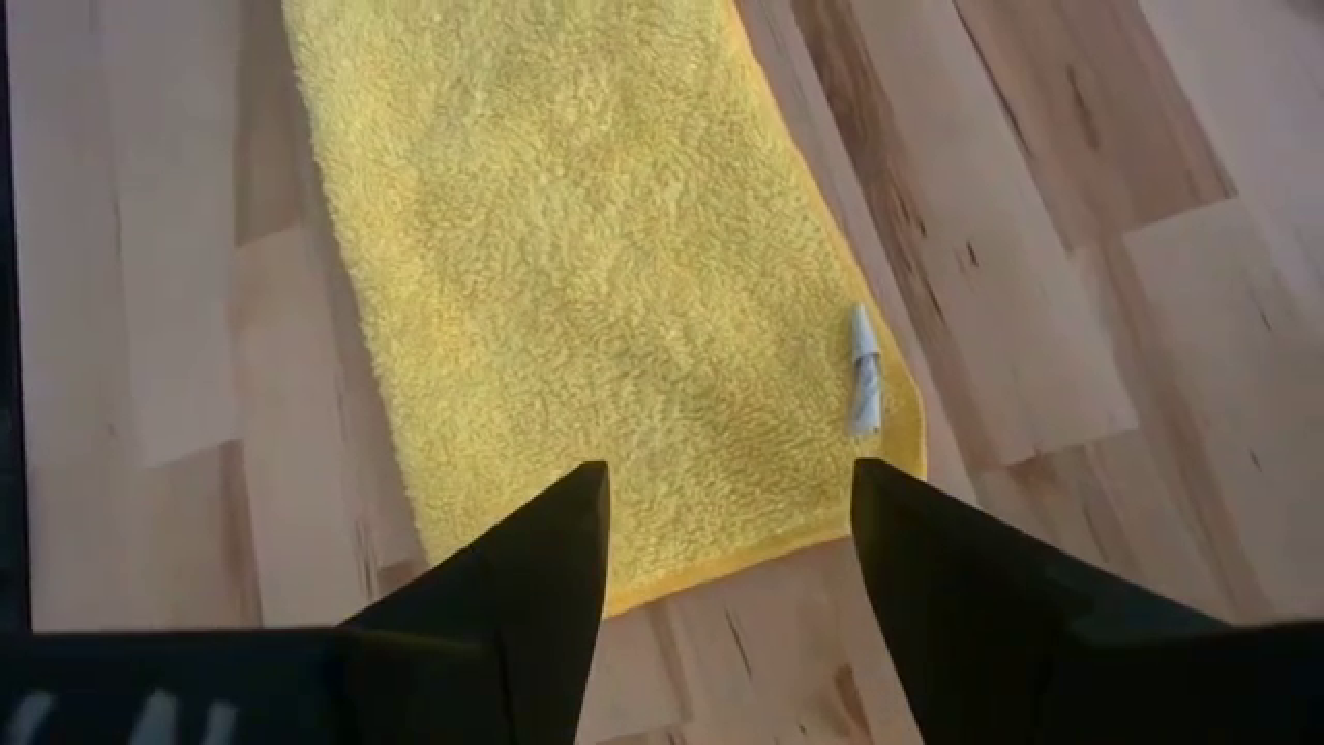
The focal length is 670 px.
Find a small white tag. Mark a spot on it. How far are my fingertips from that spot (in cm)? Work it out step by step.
Where the fingertips would meet: at (737, 487), depth: about 10.9 cm
Small white tag: at (867, 369), depth: about 17.7 cm
Ahead = object depth - fingertip depth = 17.7 - 10.9 = 6.8 cm
Right of the fingertips: about 4.1 cm
Down from the fingertips: about -2.0 cm
Distance = sqrt(ahead^2 + right^2 + down^2) = sqrt(6.8^2 + 4.1^2 + (-2.0)^2) = 8.2 cm
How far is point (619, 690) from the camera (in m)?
0.184
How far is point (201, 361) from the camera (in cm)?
23.7
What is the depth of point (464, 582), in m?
0.065
